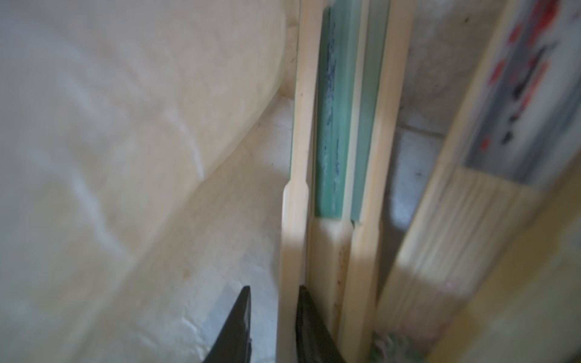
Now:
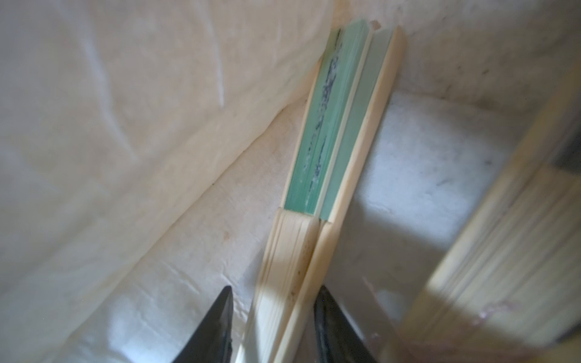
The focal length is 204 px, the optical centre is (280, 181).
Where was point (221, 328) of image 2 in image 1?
on the gripper
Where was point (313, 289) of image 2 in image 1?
moved
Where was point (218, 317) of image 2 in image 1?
on the gripper
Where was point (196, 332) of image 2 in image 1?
on the gripper
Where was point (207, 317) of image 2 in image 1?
on the gripper
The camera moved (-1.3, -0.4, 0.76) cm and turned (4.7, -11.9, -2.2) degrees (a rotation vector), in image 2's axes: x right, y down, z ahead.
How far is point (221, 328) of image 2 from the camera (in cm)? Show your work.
Same point in image 1: it moves with the camera, so can't triangulate
Depth by eye ≈ 7.3 cm
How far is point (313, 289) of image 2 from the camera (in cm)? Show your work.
Same point in image 1: it moved, so can't triangulate
Depth by eye ≈ 8.5 cm
